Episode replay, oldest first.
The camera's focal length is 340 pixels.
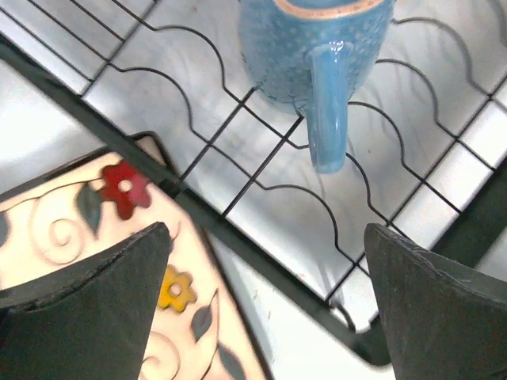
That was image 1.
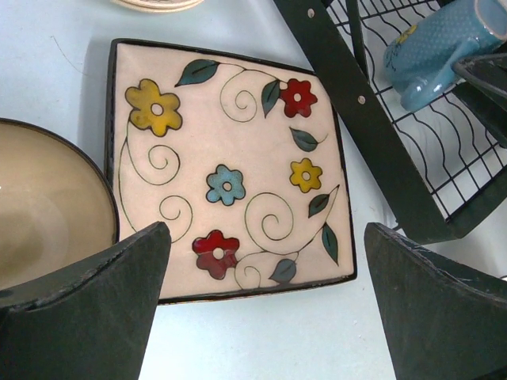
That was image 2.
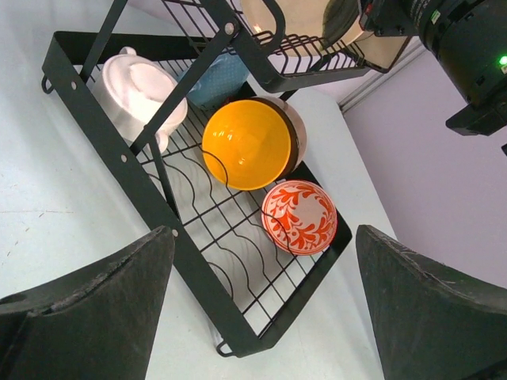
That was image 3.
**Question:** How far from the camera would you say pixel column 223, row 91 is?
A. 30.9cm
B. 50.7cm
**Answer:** B.

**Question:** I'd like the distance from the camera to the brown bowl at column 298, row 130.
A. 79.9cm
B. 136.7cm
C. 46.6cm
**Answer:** C.

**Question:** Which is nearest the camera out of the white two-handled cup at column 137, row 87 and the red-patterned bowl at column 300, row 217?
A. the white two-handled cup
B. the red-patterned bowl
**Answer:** A.

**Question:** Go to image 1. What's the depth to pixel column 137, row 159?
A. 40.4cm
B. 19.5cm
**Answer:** B.

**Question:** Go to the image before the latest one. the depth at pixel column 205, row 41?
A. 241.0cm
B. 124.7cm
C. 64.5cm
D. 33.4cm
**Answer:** D.

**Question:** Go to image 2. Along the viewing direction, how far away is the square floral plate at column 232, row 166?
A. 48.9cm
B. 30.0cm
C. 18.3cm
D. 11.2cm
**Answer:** B.

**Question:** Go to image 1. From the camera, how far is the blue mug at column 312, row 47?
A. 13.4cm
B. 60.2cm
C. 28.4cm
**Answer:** A.

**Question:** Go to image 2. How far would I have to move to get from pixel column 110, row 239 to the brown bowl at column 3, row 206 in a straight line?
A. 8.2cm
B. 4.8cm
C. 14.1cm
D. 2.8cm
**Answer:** A.

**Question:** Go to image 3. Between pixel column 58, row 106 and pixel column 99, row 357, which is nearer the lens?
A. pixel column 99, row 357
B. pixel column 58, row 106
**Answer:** A.

